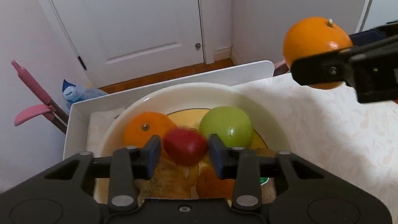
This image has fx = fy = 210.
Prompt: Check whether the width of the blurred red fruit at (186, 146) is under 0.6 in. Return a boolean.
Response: false

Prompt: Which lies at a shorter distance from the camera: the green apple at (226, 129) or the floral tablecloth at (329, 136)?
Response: the green apple

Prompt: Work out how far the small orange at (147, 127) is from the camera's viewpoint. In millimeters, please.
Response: approximately 195 mm

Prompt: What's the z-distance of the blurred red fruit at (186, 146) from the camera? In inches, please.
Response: approximately 5.4 in

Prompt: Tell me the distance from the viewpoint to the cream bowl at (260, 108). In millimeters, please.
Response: approximately 217 mm

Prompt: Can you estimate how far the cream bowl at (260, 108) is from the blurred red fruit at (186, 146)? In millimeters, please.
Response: approximately 115 mm

